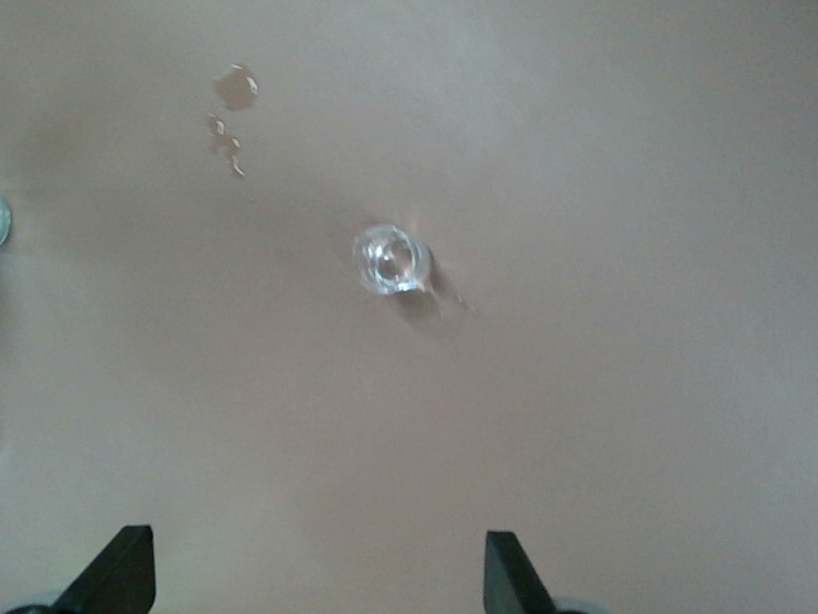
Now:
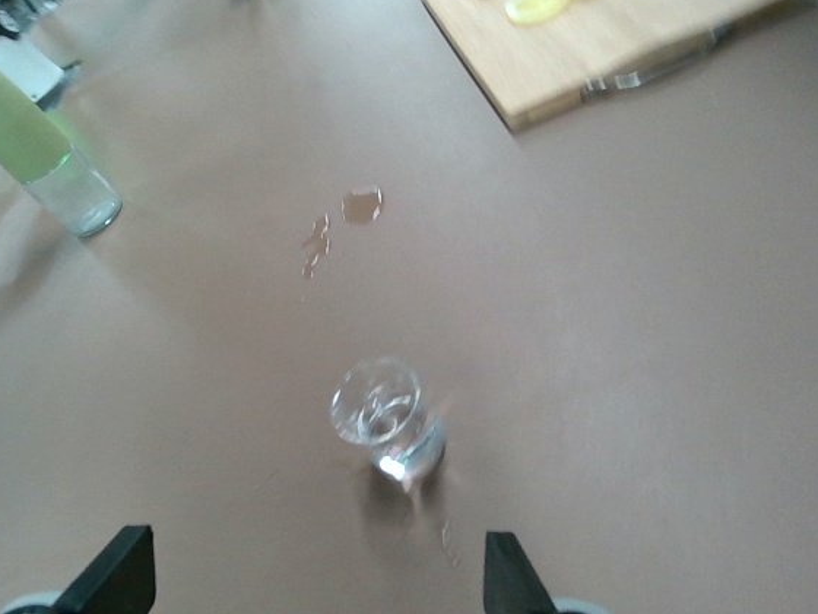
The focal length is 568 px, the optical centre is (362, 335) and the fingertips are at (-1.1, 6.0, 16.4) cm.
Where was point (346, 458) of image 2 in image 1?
[373, 295]
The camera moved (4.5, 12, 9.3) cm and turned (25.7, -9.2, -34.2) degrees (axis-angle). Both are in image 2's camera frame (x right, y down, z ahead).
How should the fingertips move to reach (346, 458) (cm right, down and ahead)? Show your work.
Match in image 1: (373, 295)
Lens distortion: small
Corrected for the turn = (373, 295) rotated by (-25.7, 9.2, 34.2) degrees = (408, 590)
Shift in y = 590 - 458 = 132 px
Pixels from centre = 590 - 335 = 255 px
Depth = (focal length * move down - pixels from centre * move ahead) / shift = (568 * 12 - 255 * 9.3) / 132 = (6816 - 2371.5) / 132 = 4444.5 / 132 = 33.7 cm
Right of the camera = (x - centre x) * depth / focal length = (346 - 362) * 33.7 / 568 = -0.9 cm
Down from the camera = (y - centre y) * depth / focal length = (458 - 335) * 33.7 / 568 = 7.3 cm
From the fingertips = (right, down, depth) - fingertips = (-0.9, 7.3, 33.7) - (-1.1, 6.0, 16.4) = (0.2, 1.3, 17.3) cm
Is that point where the fingertips would close? no
